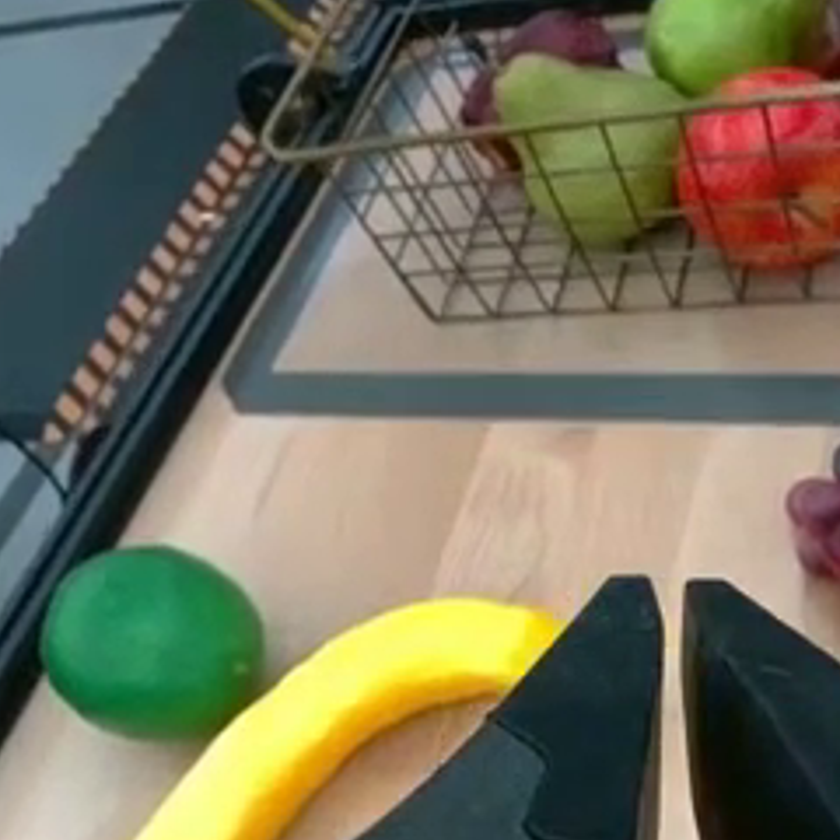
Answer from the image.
Operator: If the robot turns its camera a little to the right, does the lime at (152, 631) move toward the middle of the view?
Robot: no
Operator: Relative to the lime, is the camera's pointing error a leftward one?
Robot: no
Operator: With image rows numbered from the top starting at zero, is the row number of the banana larger than that of the red apple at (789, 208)?
Robot: yes
Operator: If the red apple were mistakenly moved to exactly where the banana is, would it shift to the left or right?
Robot: left
Operator: Should a gripper that must stay clear of the red apple avoid moving right from the banana, as seen by the camera?
Robot: yes
Operator: If you scatter-plot the objects' pixel coordinates on matplotlib's default y-up axes without inverting them, which of the red apple or the banana is plotted higher?
Robot: the banana
